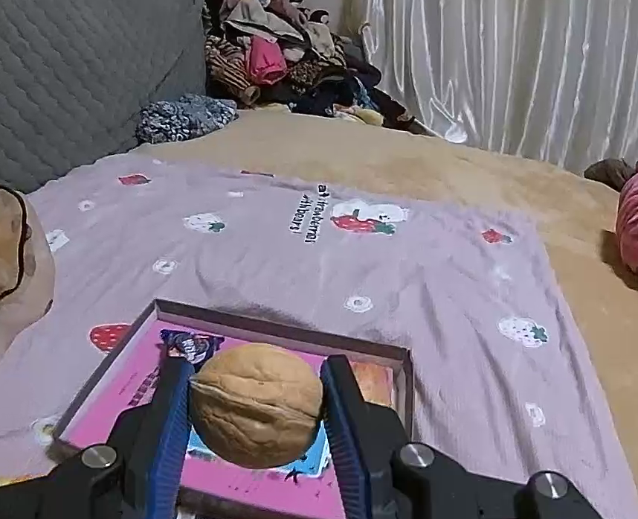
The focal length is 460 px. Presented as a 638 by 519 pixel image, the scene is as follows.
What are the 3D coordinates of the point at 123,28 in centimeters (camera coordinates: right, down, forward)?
(-55.6, -68.3, 113.1)

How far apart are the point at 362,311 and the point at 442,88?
83.76 inches

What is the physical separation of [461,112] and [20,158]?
2.227 meters

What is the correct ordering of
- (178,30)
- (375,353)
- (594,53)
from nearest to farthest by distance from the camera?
1. (375,353)
2. (178,30)
3. (594,53)

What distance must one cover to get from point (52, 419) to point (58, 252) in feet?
1.065

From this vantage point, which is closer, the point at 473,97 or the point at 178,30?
the point at 178,30

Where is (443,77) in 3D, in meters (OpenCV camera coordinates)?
(0.711, -0.993, 2.326)

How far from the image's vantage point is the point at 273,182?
0.944 metres

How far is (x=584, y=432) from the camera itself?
1.400 ft

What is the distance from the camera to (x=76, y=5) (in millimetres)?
917

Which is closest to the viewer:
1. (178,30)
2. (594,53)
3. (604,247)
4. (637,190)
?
(637,190)

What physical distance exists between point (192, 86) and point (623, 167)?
1.658m

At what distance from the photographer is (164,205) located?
79.2cm

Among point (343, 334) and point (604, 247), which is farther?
point (604, 247)

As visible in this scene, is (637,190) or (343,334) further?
(637,190)

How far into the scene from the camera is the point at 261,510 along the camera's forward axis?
31.1cm

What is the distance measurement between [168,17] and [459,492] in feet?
5.431

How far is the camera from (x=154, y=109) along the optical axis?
1280 mm

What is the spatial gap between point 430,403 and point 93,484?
0.441m

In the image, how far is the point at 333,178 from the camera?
107.1 centimetres

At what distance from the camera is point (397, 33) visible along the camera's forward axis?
7.483ft

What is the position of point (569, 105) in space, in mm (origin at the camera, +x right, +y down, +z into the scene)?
(1536, -901, 2350)

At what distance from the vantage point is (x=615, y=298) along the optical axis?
2.319 feet
